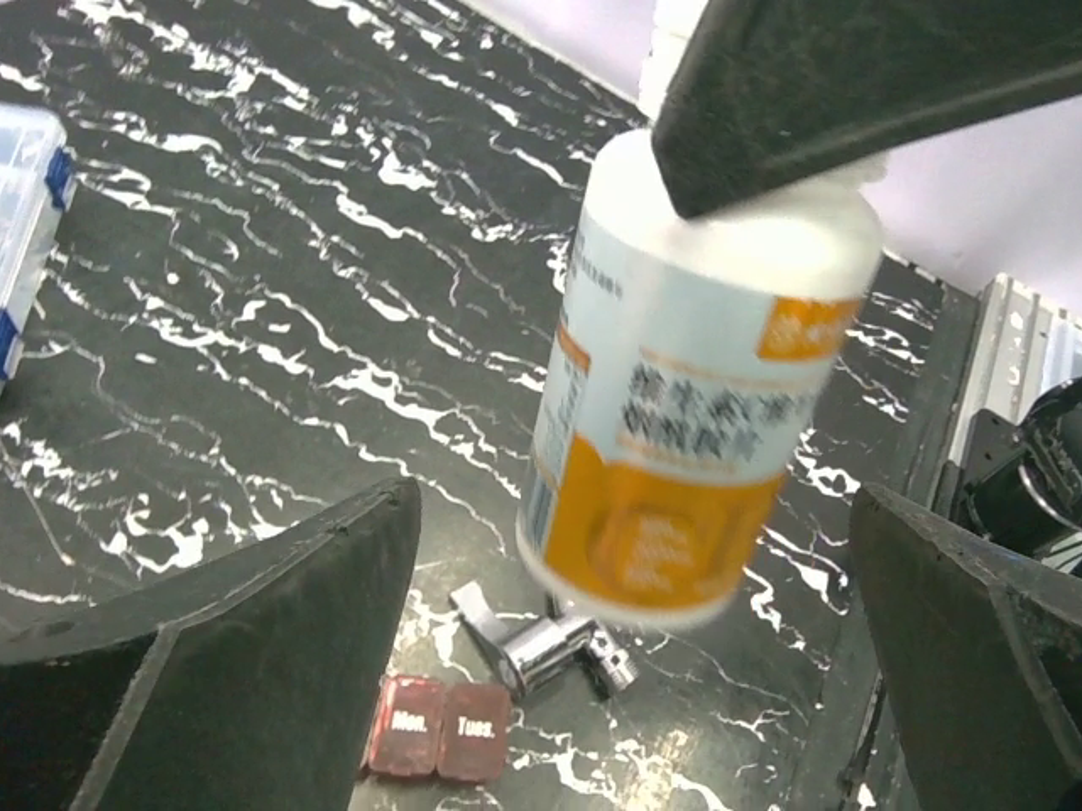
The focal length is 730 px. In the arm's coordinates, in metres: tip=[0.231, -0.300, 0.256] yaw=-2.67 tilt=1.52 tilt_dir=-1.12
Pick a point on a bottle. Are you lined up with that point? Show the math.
Bottle: at (685, 424)
Spot straight below the gripper: (631, 499)
Gap right in the picture ~ -0.005 m (measured in the arm's xy plane; from this camera angle, the point appears right of the landing spot)
Gap up in the picture ~ -0.011 m (measured in the arm's xy plane; from this camera angle, the point appears above the landing spot)
Picture right, in the arm's axes = (cos(yaw), sin(yaw)) = (cos(-2.67), sin(-2.67)) = (-0.891, -0.454)
Picture up, in the arm's axes = (-sin(yaw), cos(yaw)) = (0.454, -0.891)
Move = gap right * picture right + gap up * picture up = -0.005 * (-0.891, -0.454) + (-0.011) * (0.454, -0.891) = (-0.001, 0.012) m
Goal = tip + move = (0.231, -0.300) + (-0.001, 0.012) = (0.230, -0.288) m
Length of the move = sqrt((-0.001)**2 + 0.012**2) = 0.012 m
Lined up (within 0.02 m)? 0.012 < 0.02, so yes
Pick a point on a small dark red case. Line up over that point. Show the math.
Small dark red case: at (437, 732)
Spot straight below the gripper: (631, 499)
Gap right in the picture ~ -0.017 m
Gap up in the picture ~ 0.002 m
Picture right, in the arm's axes = (cos(yaw), sin(yaw)) = (cos(-2.67), sin(-2.67)) = (-0.891, -0.454)
Picture up, in the arm's axes = (-sin(yaw), cos(yaw)) = (0.454, -0.891)
Move = gap right * picture right + gap up * picture up = -0.017 * (-0.891, -0.454) + 0.002 * (0.454, -0.891) = (0.016, 0.006) m
Goal = tip + move = (0.231, -0.300) + (0.016, 0.006) = (0.247, -0.294) m
Length of the move = sqrt(0.016**2 + 0.006**2) = 0.017 m
Lined up already (within 0.02 m)? 0.017 < 0.02, so yes
